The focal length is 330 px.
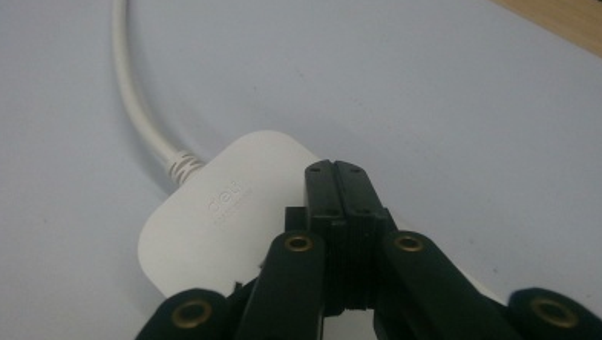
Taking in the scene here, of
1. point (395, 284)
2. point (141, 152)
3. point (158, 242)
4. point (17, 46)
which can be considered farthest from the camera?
point (17, 46)

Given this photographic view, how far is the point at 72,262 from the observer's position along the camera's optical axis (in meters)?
0.129

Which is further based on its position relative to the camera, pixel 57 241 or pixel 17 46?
pixel 17 46

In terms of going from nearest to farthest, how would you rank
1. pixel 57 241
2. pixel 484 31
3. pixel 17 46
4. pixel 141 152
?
1. pixel 57 241
2. pixel 141 152
3. pixel 17 46
4. pixel 484 31

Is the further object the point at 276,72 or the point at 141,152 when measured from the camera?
the point at 276,72

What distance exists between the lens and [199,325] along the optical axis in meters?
0.054

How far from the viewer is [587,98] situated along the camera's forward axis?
0.194 metres

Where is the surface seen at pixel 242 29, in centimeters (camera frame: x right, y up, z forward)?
(-3.4, 8.3, 19.5)

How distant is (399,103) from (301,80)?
0.179ft

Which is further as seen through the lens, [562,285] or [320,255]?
[562,285]

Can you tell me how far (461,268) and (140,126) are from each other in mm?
149

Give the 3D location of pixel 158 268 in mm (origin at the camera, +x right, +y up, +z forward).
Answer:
(-44, -31, 102)

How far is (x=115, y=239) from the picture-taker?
0.441 feet

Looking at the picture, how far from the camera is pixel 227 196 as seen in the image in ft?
0.377

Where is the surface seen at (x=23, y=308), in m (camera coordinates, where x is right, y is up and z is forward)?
(-0.102, -0.051, 0.120)

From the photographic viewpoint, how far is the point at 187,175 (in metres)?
0.127

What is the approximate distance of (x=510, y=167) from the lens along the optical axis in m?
0.168

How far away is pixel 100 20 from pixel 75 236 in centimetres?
12.9

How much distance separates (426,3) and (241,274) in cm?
21.2

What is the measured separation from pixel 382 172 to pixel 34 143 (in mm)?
163

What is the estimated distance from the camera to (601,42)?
24.2 centimetres

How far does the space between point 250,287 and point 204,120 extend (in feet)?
0.367

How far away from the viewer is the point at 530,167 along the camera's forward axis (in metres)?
0.169
